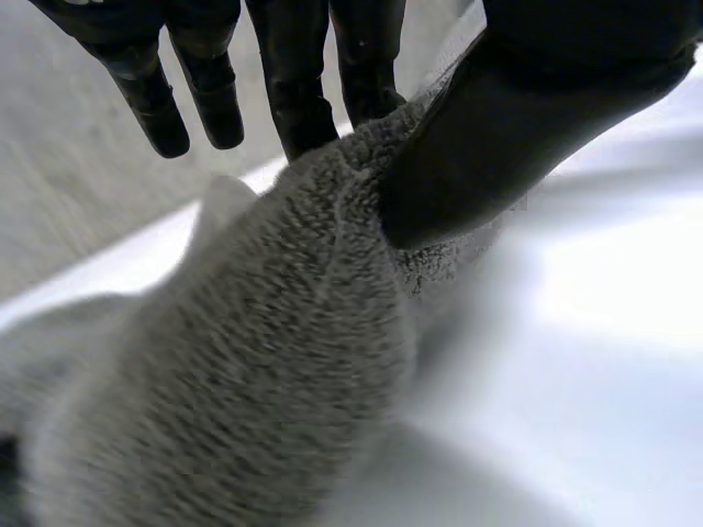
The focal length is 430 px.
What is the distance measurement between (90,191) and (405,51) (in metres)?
0.810

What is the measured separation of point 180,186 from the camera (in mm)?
706

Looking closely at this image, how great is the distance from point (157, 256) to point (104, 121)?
0.808 ft

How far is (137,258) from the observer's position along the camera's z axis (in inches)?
21.51

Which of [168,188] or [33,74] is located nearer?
[33,74]

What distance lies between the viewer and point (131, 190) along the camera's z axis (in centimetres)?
65.2

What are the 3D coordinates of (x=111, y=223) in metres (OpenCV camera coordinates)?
(-0.358, -0.065, 0.637)

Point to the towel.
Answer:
(254, 373)

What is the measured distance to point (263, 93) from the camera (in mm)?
798

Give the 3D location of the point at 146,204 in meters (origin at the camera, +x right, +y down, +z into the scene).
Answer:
(-0.321, -0.097, 0.670)

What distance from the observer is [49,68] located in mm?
565

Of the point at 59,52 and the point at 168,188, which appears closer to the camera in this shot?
the point at 59,52

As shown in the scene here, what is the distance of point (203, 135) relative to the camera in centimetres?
72.2

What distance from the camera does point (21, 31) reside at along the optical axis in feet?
1.776

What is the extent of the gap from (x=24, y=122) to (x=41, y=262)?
18.4 centimetres

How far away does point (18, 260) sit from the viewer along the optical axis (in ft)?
1.839

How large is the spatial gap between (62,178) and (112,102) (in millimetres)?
133
